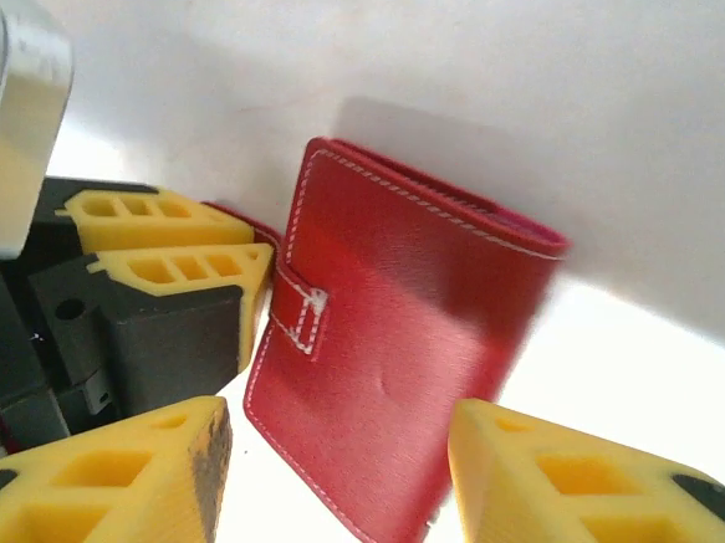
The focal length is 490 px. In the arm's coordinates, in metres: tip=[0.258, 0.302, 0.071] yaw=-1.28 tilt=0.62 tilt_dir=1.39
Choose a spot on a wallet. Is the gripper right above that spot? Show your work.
Wallet: at (408, 287)
Where the gripper would land: (416, 353)
Gap right in the picture ≈ -0.003 m
Gap up in the picture ≈ 0.017 m
Picture right, in the arm's axes = (cos(yaw), sin(yaw)) = (cos(-1.28), sin(-1.28)) = (0.287, -0.958)
Picture up, in the arm's axes = (-sin(yaw), cos(yaw)) = (0.958, 0.287)
Move = gap right * picture right + gap up * picture up = -0.003 * (0.287, -0.958) + 0.017 * (0.958, 0.287) = (0.015, 0.008) m
Target = tip + move = (0.258, 0.302) + (0.015, 0.008) = (0.273, 0.310) m
Length of the move = sqrt(0.015^2 + 0.008^2) = 0.017 m
Lined up (within 0.02 m)? 0.017 < 0.02, so yes
